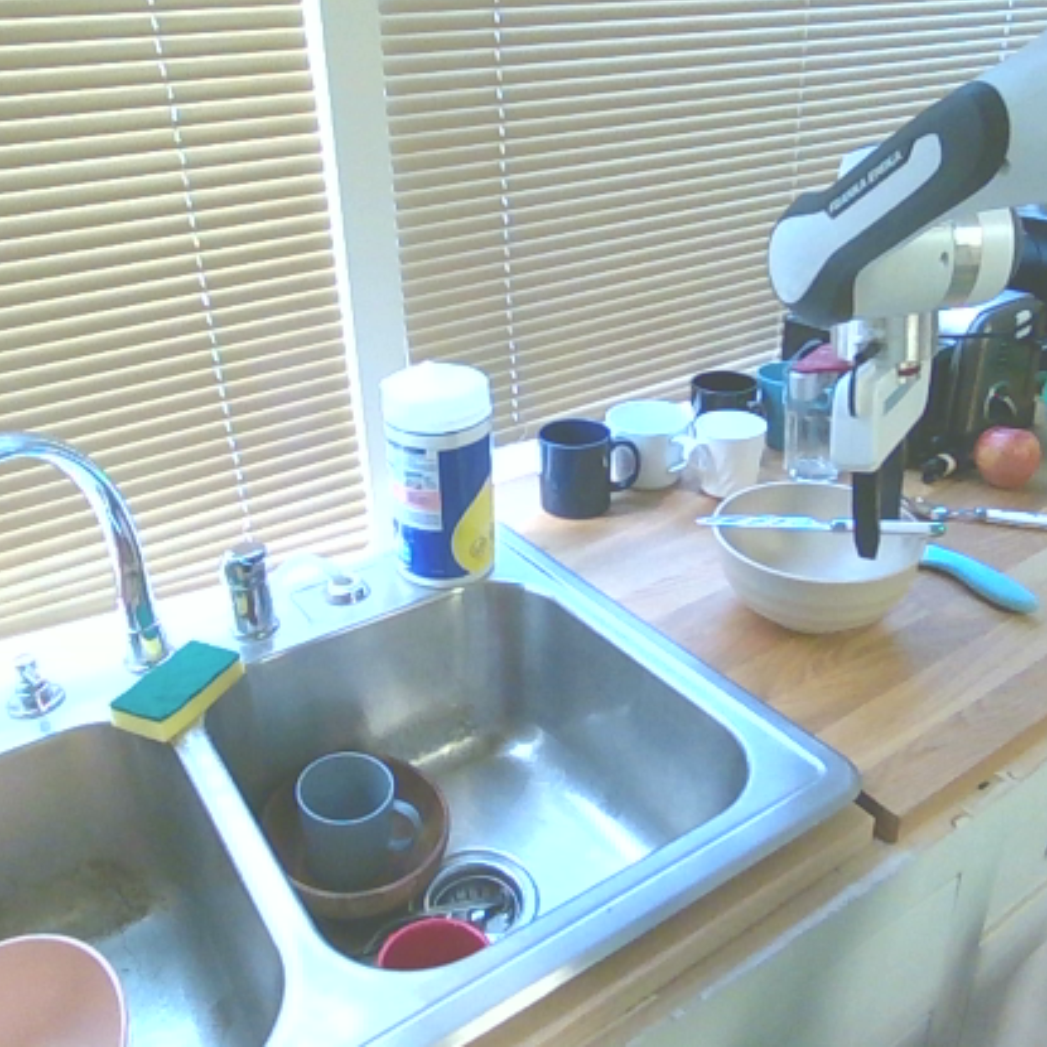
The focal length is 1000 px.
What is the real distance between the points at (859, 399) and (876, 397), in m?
0.013
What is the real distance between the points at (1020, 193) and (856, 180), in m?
0.111
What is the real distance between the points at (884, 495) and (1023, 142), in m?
0.459
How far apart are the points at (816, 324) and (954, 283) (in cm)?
9.8
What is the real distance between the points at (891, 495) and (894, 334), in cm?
18.7
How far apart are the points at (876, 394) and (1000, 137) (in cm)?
27.9
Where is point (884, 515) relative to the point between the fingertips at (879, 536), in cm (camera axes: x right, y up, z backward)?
1.8, 1.6, -3.2
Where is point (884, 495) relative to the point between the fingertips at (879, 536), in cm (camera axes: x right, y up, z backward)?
1.5, 3.5, -2.6
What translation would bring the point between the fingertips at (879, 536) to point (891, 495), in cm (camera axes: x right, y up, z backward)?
2.1, 3.6, -2.2
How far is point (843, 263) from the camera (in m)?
0.674
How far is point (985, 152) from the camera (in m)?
0.546
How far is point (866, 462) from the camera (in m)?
0.795
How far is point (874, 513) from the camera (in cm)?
84.8
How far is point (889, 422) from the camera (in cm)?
82.7
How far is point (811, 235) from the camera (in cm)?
69.9
